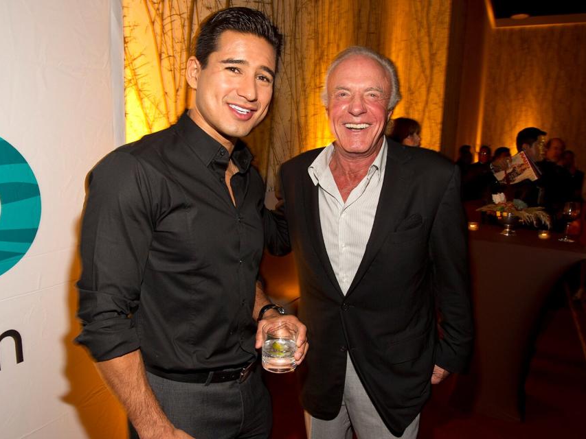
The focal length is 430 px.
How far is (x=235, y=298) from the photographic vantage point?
1304 millimetres

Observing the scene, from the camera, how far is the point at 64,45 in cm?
174

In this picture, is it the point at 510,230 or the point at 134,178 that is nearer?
the point at 134,178

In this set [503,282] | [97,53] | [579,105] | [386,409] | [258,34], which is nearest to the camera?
[258,34]

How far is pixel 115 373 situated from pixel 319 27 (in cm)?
372

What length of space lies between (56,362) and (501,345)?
8.41 ft

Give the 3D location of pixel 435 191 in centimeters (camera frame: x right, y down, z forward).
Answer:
(51, -10, 153)

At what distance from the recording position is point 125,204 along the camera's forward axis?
1.06 m

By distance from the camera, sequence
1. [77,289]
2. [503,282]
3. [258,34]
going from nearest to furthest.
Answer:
[77,289] < [258,34] < [503,282]

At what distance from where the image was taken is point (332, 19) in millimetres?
4131

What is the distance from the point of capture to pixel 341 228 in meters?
1.59

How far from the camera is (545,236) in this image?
2.77 m

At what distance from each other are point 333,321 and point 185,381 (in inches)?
22.9

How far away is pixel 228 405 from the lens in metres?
1.37

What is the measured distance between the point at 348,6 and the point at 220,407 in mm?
4138

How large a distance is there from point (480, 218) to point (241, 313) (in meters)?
2.51

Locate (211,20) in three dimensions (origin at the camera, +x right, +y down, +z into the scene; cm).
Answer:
(-25, -62, 134)

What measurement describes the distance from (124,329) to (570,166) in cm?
844

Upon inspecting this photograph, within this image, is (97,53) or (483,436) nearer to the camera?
(97,53)

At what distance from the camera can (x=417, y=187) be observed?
1.53m

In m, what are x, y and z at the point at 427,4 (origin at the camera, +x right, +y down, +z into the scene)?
(1.52, -2.42, 4.80)

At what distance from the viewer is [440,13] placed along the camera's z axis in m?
4.77
